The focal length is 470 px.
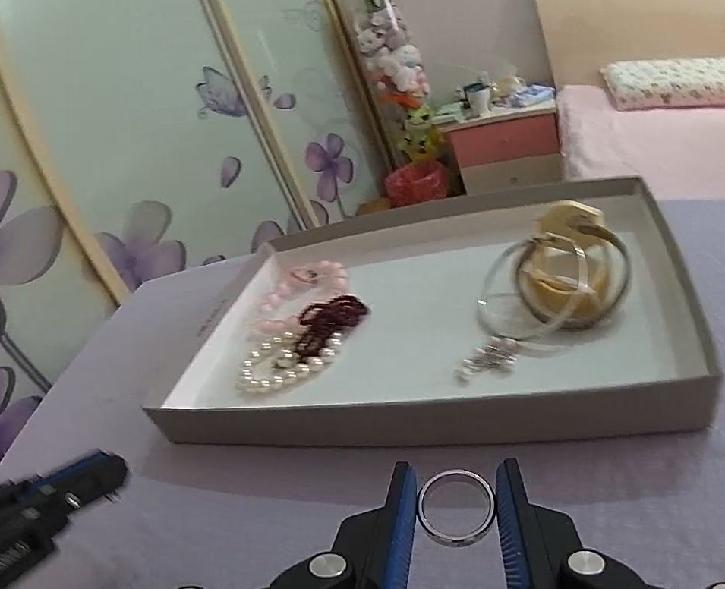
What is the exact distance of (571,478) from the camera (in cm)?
16.7

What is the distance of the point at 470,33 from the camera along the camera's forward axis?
1.853 meters

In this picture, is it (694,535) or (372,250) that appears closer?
(694,535)

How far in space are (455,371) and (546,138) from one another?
173.1 cm

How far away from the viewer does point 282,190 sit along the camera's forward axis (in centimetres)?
159.9

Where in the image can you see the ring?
(456, 508)

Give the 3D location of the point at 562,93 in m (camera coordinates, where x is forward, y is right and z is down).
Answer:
(1.693, 0.774, -0.862)

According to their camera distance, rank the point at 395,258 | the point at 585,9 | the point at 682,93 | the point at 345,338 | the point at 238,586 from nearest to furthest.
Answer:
1. the point at 238,586
2. the point at 345,338
3. the point at 395,258
4. the point at 682,93
5. the point at 585,9

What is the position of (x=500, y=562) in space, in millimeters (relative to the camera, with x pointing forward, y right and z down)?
(151, 49, 101)

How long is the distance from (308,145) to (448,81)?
2.569ft

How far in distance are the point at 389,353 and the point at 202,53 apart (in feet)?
4.533

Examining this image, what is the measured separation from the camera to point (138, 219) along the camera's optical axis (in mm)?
1070

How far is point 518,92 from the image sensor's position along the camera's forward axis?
70.67 inches

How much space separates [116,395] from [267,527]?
26.6 centimetres

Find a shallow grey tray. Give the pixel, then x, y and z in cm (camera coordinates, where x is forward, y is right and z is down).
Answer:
(443, 414), at (18.9, 3.3, 5.0)

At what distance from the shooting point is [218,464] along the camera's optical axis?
0.859 feet

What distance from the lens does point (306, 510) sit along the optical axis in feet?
0.685

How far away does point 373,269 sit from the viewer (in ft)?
1.224

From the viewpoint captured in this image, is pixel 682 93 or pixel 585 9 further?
pixel 585 9
